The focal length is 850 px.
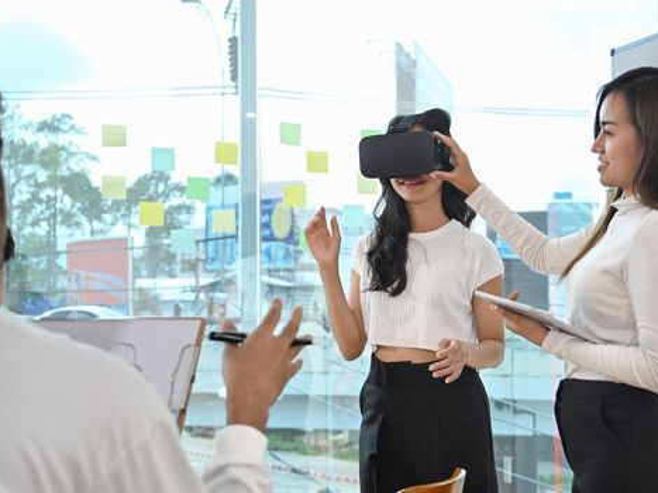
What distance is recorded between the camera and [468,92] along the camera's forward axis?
369cm

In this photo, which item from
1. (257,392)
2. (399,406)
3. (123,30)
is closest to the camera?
(257,392)

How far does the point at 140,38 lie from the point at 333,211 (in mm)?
1078

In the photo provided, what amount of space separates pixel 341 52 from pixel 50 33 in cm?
121

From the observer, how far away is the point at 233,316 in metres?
3.62

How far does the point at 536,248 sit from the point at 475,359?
333 millimetres

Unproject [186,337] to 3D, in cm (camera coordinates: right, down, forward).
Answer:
(-23, 15, 141)

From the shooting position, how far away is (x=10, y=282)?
3580mm

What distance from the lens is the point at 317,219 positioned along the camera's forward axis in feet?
7.67

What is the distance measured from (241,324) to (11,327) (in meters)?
2.79

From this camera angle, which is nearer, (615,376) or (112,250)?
(615,376)

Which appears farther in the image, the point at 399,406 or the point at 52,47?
the point at 52,47

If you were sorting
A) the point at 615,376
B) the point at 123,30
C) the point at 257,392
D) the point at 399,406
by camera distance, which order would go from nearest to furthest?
the point at 257,392 < the point at 615,376 < the point at 399,406 < the point at 123,30

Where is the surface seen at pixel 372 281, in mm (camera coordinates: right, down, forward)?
(122, 96, 2370)

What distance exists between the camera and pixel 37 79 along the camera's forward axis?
357 centimetres

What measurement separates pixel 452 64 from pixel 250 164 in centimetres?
98

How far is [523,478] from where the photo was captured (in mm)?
3600

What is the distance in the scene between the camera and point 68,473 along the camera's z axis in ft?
2.65

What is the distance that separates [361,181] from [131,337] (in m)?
2.26

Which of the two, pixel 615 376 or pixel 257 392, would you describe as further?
pixel 615 376

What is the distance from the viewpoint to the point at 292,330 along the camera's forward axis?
3.81ft

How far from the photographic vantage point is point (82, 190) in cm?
358

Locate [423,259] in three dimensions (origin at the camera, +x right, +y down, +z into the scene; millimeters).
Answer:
(263, 37, 2363)
